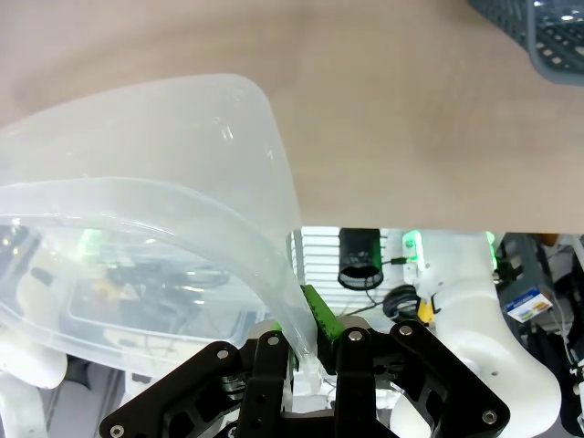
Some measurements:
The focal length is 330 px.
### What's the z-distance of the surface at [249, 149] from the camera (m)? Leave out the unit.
0.306

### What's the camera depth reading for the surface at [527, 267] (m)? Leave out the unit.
1.287

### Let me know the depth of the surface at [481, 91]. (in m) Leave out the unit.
0.254

